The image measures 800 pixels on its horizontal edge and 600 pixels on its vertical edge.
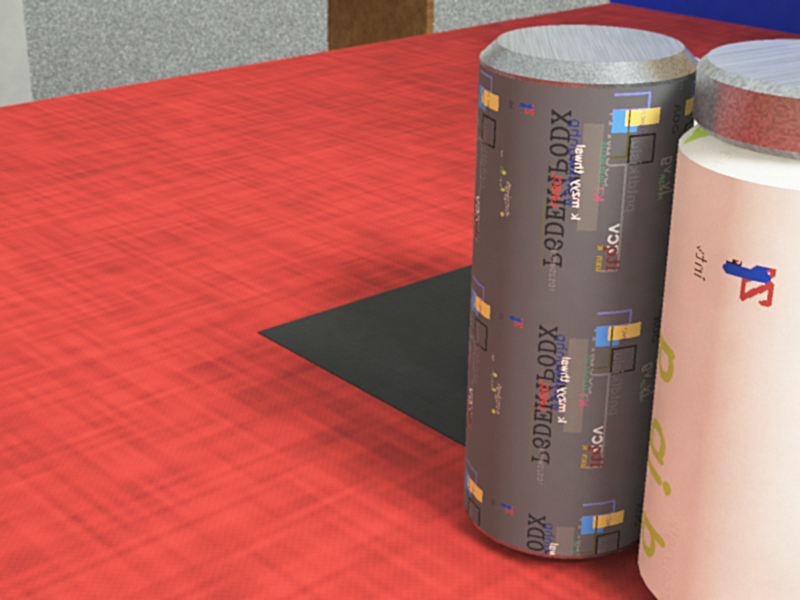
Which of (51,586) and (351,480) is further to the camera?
(351,480)

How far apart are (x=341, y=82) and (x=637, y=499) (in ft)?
1.85

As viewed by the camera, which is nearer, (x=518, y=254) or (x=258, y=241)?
(x=518, y=254)

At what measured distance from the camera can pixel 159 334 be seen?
1.568ft

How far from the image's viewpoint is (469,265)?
1.790 ft

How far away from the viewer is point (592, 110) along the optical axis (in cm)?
29.2

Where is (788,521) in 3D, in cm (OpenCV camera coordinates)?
(8.7, 5.0, 28.9)

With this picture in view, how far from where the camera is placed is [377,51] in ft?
3.12

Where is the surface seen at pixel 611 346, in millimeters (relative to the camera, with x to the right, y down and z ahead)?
(52, 11, 315)

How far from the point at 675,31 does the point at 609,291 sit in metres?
0.78

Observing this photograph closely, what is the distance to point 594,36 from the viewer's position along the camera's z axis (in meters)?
0.32

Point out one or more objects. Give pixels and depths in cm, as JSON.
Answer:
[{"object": "can", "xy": [569, 282], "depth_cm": 30.8}]

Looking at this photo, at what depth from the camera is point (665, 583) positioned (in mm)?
315

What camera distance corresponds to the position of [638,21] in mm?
1073

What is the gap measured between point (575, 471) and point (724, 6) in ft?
2.77

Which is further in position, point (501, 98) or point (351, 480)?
point (351, 480)

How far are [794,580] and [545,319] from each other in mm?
83

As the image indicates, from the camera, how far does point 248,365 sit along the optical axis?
0.45 m
